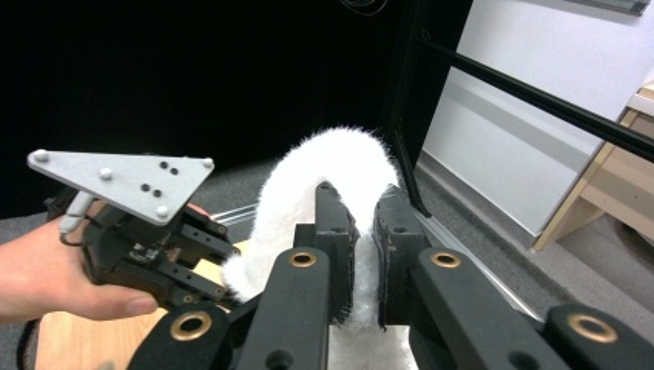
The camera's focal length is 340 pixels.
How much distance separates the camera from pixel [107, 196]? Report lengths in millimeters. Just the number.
170
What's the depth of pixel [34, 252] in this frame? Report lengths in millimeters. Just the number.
215
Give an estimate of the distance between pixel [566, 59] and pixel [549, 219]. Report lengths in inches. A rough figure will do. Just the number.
24
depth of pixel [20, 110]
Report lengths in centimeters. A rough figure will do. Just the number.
102
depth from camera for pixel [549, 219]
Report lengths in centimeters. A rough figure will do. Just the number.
134
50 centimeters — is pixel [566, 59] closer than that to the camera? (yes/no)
No.
